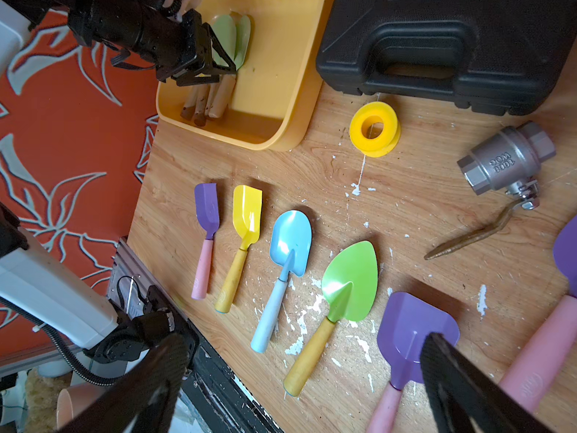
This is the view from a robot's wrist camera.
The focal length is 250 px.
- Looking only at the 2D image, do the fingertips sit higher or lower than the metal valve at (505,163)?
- lower
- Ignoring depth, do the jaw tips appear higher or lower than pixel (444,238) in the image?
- lower
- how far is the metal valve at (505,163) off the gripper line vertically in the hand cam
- 2.2 cm up
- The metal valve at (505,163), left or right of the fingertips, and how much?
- 17.5 cm right
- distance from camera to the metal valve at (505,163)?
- 21.7 cm
